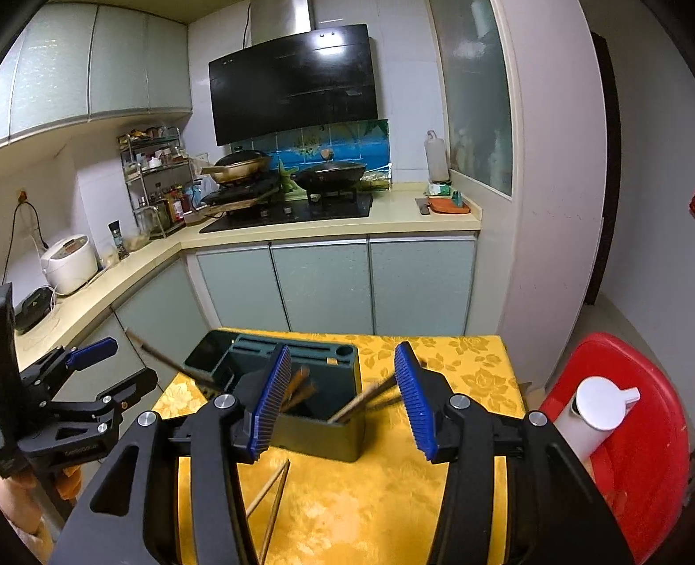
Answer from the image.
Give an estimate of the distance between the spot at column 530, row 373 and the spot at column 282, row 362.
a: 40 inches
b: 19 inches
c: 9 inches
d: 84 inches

a

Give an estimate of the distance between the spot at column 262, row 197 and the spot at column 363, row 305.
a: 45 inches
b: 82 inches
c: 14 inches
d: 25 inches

d

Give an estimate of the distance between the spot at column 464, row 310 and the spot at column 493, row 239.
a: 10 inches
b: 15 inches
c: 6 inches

b

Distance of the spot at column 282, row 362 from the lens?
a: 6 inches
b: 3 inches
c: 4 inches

c

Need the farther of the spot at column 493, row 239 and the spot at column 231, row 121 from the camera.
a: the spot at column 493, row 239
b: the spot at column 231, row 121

b

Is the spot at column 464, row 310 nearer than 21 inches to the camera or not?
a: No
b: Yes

a

